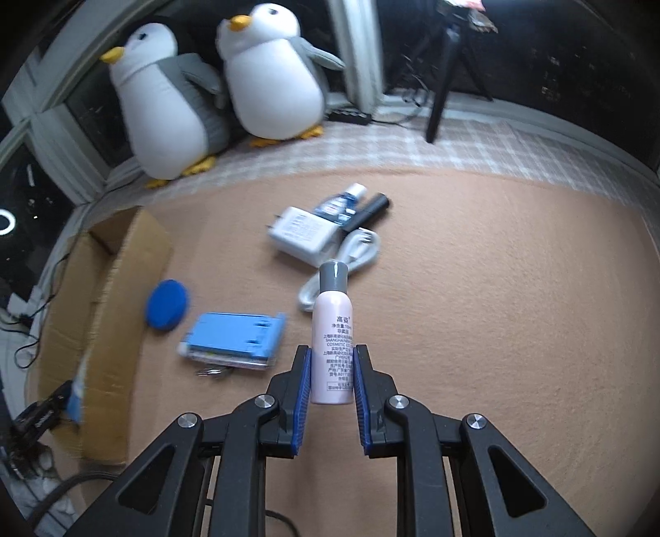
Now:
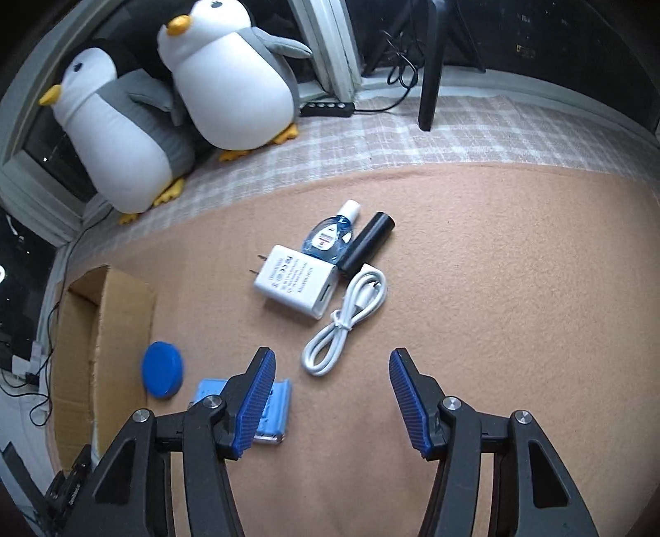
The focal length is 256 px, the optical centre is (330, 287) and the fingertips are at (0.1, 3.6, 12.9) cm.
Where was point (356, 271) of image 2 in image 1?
[354, 230]
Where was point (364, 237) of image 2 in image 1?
[365, 210]
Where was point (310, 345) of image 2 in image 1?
[307, 285]
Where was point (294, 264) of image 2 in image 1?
[304, 221]
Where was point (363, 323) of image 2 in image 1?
[355, 275]
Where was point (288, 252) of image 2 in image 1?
[300, 212]
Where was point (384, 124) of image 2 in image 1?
[395, 134]
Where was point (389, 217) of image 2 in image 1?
[387, 198]
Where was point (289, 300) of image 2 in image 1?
[296, 250]
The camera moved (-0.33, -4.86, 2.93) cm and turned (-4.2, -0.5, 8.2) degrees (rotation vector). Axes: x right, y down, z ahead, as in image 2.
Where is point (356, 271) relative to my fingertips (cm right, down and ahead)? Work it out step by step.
Match in image 1: (354, 230)
Lens distortion: small
With the camera's turn undone = (354, 230) rotated by (4.2, 0.5, -8.2) degrees = (347, 207)
Disparity in y = 207 - 271 = -64 px
Pixels from centre = 207 - 287 = -80 px
Depth = (focal length * move down - pixels from centre * move ahead) / disparity = (256 * (-4.86) - (-80) * 2.93) / (-64) = (-1244.16 - (-234.4)) / (-64) = -1009.76 / (-64) = 15.8 cm
Right of the camera = (x - centre x) * depth / focal length = (356 - 330) * 15.8 / 256 = 1.6 cm
Down from the camera = (y - centre y) * depth / focal length = (271 - 287) * 15.8 / 256 = -1.0 cm
Offset = (right, down, depth) - fingertips = (1.6, -1.0, 15.8) - (0.1, 3.6, 12.9) = (1.5, -4.6, 2.9) cm
Would closing now pinch that exact spot? no
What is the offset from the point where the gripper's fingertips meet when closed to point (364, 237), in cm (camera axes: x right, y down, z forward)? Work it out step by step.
Match in image 1: (365, 210)
Lens distortion: small
With the camera's turn undone = (365, 210) rotated by (4.2, 0.5, -8.2) degrees = (355, 184)
Disparity in y = 184 - 237 = -53 px
Pixels from centre = 184 - 287 = -103 px
Depth = (focal length * move down - pixels from centre * move ahead) / disparity = (256 * (-4.86) - (-103) * 2.93) / (-53) = (-1244.16 - (-301.79)) / (-53) = -942.37 / (-53) = 17.8 cm
Right of the camera = (x - centre x) * depth / focal length = (364 - 330) * 17.8 / 256 = 2.4 cm
Down from the camera = (y - centre y) * depth / focal length = (237 - 287) * 17.8 / 256 = -3.5 cm
Offset = (right, down, depth) - fingertips = (2.4, -3.5, 17.8) - (0.1, 3.6, 12.9) = (2.3, -7.1, 4.9) cm
Would closing now pinch that exact spot? no
